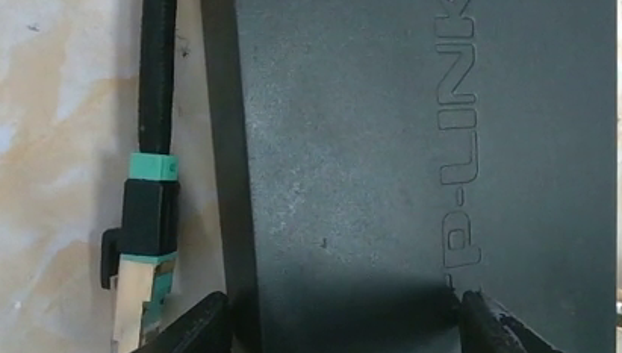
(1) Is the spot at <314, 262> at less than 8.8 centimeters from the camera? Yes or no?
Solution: No
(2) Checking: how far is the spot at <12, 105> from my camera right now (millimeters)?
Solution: It's 136 millimeters away.
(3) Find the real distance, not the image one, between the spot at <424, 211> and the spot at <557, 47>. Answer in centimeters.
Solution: Just about 5.3 centimeters.
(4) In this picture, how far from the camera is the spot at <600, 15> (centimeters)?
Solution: Approximately 16.2 centimeters.
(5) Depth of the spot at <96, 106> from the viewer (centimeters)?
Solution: Roughly 14.1 centimeters.
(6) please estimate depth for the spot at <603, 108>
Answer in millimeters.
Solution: Roughly 163 millimeters.
